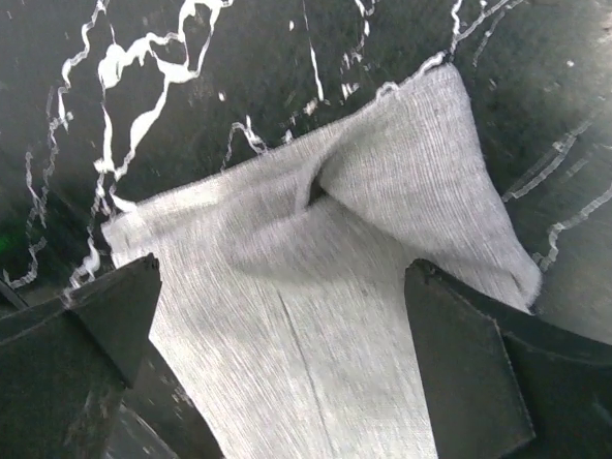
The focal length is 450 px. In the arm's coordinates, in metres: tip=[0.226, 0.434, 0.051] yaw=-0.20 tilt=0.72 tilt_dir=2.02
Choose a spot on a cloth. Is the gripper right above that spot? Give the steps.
Cloth: at (286, 241)
Going straight down, the gripper lands at: (305, 247)
Offset right in the image ≈ -0.008 m
Offset up in the image ≈ 0.000 m
Image right, in the arm's axes = (cos(yaw), sin(yaw)) = (cos(-0.20), sin(-0.20)) = (0.980, -0.199)
Image up, in the arm's axes = (-sin(yaw), cos(yaw)) = (0.199, 0.980)
Move = offset right × image right + offset up × image up = -0.008 × (0.980, -0.199) + 0.000 × (0.199, 0.980) = (-0.008, 0.002) m
Target = tip + move = (0.226, 0.434) + (-0.008, 0.002) = (0.218, 0.436) m
Distance to move = √((-0.008)² + 0.002²) = 0.008 m
Lined up (within 0.02 m)? 0.008 < 0.02, so yes
